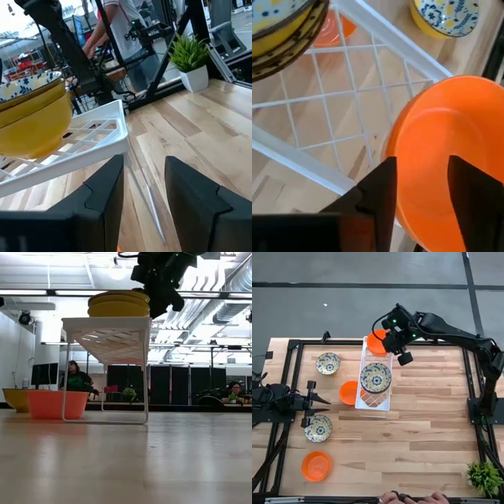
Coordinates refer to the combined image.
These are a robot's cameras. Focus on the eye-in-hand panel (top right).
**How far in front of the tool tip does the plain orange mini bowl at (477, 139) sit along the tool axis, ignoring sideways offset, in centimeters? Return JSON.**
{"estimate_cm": 7.5}

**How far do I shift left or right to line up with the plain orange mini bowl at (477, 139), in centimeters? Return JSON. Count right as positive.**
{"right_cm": 4.9}

